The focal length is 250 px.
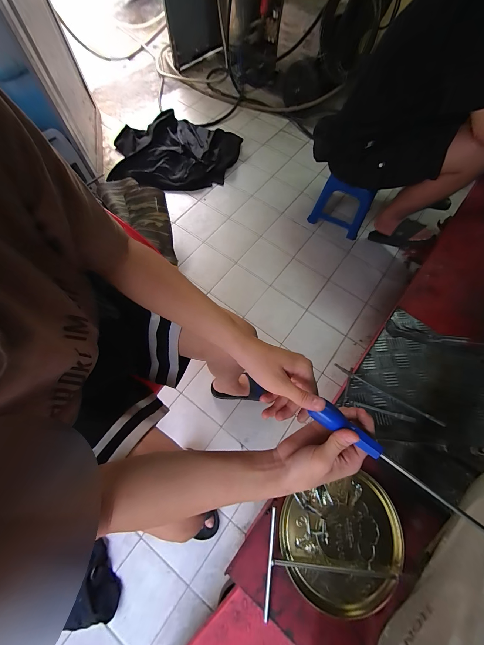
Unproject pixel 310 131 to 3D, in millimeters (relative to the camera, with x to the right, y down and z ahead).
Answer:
(447, -1243, 1584)

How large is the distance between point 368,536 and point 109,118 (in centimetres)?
230.3

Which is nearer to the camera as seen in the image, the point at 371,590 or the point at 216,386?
the point at 371,590

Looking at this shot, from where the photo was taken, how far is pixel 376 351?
27.32 inches

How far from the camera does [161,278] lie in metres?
0.358

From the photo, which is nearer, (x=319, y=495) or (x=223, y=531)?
(x=319, y=495)

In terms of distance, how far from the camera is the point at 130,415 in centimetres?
46.1

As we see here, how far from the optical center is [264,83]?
5.721 ft

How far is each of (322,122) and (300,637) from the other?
1466 millimetres

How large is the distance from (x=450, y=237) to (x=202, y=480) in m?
1.074

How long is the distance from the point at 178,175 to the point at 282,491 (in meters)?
1.492

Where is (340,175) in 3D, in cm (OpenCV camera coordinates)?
(41.9, -62.4, 103.3)

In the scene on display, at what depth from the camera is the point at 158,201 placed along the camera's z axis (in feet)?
3.543

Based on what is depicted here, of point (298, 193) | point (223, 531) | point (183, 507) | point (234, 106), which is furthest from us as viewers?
point (234, 106)

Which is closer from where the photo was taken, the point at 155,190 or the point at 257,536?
the point at 257,536

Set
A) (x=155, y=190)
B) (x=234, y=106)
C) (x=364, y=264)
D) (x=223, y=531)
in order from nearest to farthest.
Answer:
(x=223, y=531) < (x=155, y=190) < (x=364, y=264) < (x=234, y=106)

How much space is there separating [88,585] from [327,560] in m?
0.683

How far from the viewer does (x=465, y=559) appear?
0.302 metres

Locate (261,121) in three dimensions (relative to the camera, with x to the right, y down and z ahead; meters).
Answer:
(0.124, -1.267, 1.544)

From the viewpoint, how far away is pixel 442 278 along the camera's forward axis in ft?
2.590

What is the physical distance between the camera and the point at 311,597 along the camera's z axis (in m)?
0.495

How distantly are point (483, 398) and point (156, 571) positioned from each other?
106.7cm

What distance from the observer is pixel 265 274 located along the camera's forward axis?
1153 mm
